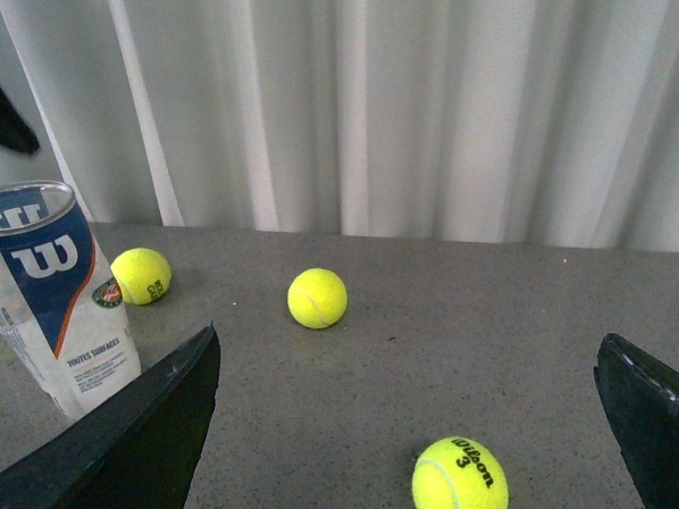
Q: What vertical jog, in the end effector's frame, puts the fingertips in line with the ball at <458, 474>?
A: Down: 0.219 m
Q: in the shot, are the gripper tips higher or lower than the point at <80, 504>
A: Higher
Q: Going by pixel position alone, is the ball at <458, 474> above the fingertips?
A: No
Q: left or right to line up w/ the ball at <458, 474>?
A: right
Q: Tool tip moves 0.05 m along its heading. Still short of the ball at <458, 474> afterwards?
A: Yes
